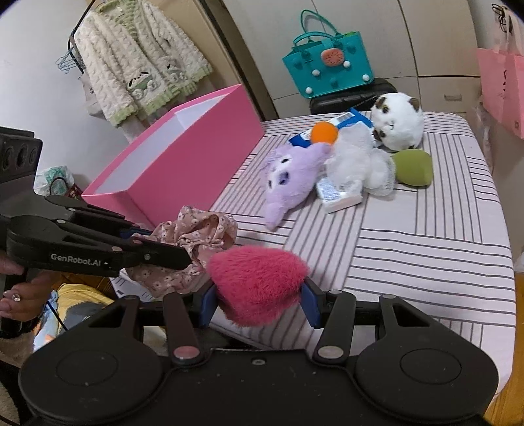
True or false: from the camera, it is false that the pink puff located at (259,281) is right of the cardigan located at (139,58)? false
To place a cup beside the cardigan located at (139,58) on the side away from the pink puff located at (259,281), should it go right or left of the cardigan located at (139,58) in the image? left
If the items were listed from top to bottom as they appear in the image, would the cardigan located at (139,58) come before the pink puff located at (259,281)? yes
